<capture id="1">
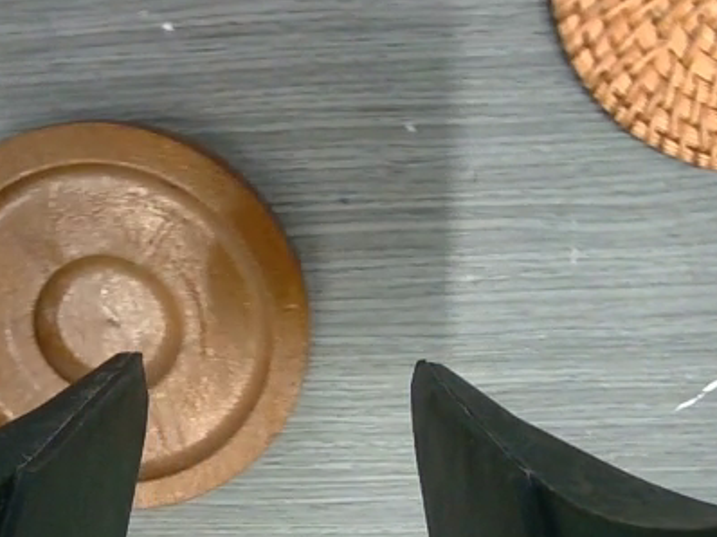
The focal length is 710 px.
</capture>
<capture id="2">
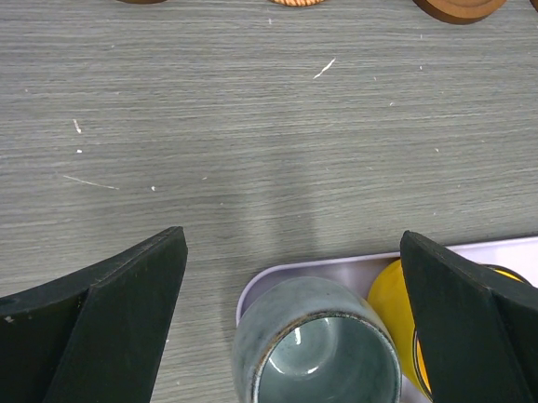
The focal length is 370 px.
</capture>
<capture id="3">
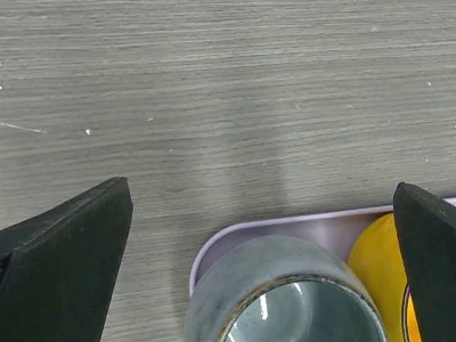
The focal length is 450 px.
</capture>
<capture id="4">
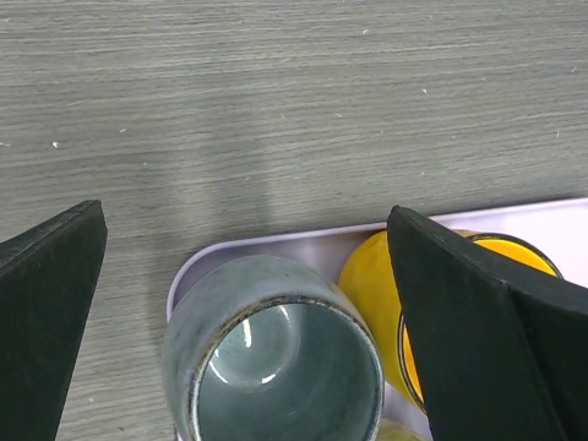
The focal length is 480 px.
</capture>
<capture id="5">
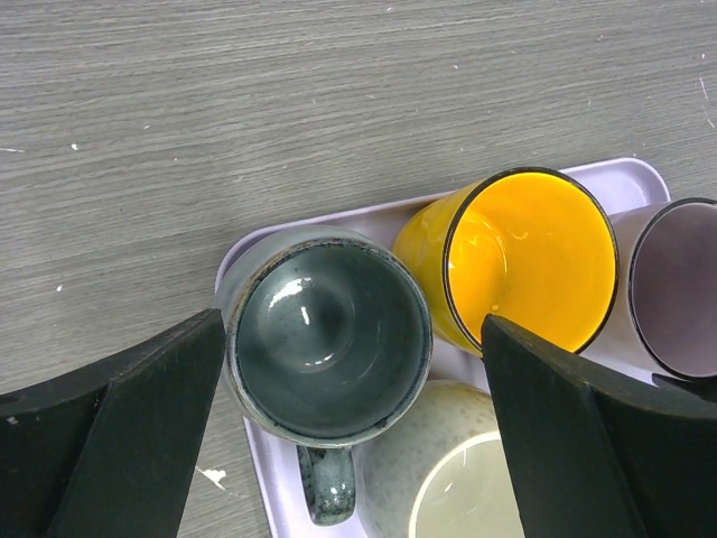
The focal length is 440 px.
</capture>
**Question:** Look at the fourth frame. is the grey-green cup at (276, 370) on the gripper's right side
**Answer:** Yes.

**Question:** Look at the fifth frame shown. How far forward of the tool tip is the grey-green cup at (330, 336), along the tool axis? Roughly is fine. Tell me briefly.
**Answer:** Estimated 4 centimeters.

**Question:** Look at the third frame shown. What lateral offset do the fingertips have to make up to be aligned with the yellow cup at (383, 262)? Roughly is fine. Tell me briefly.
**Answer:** Approximately 6 centimeters to the right.

